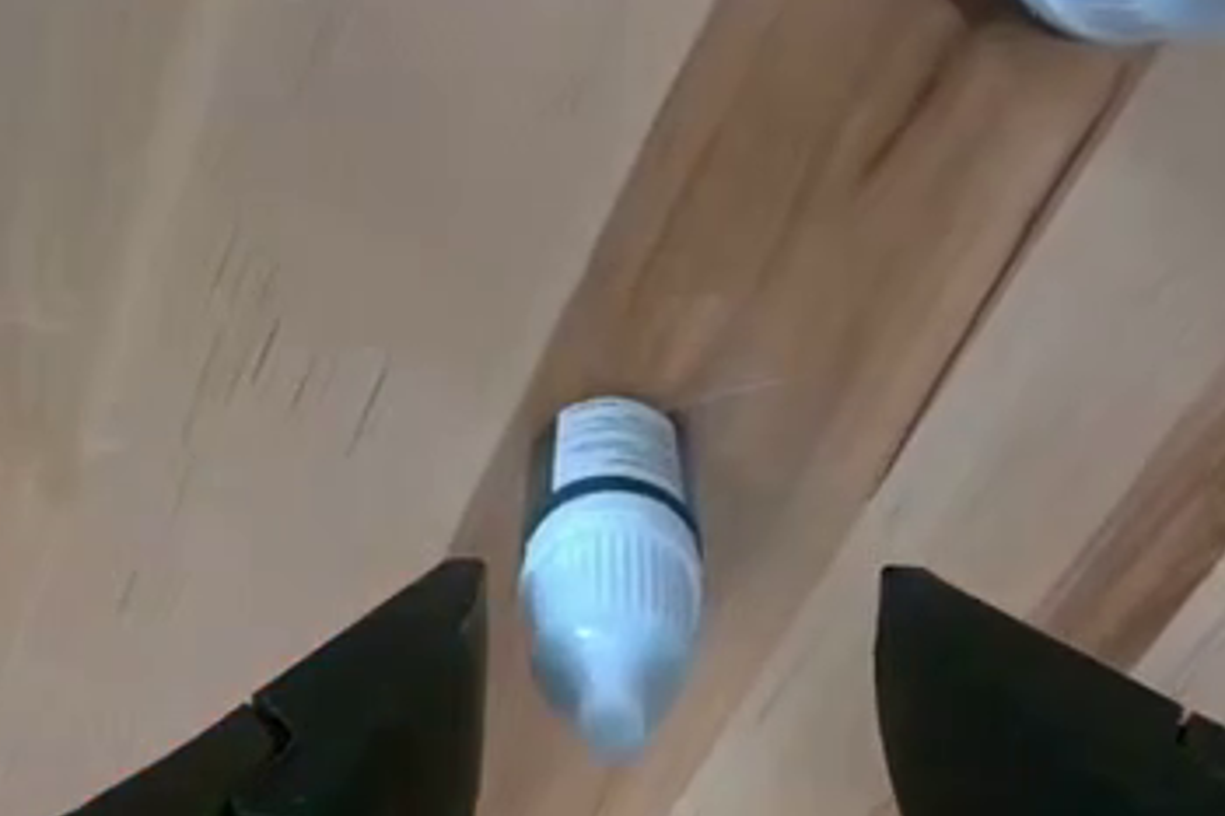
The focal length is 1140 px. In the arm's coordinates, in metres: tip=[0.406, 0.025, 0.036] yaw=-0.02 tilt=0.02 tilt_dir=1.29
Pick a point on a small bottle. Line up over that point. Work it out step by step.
Small bottle: pixel (614, 558)
Where the gripper would land: (700, 625)
Error right in the picture: about -0.008 m
Error up in the picture: about 0.008 m
Picture right, in the arm's axes = (cos(yaw), sin(yaw)) = (cos(-0.02), sin(-0.02)) = (1.000, -0.020)
Picture up, in the arm's axes = (-sin(yaw), cos(yaw)) = (0.020, 1.000)
Move = error right * picture right + error up * picture up = -0.008 * (1.000, -0.020) + 0.008 * (0.020, 1.000) = (-0.008, 0.008) m
New position = tip + move = (0.406, 0.025) + (-0.008, 0.008) = (0.398, 0.033) m
Length of the move = sqrt((-0.008)^2 + 0.008^2) = 0.011 m
Lined up before moving (within 0.02 m)? 0.011 < 0.02, so yes
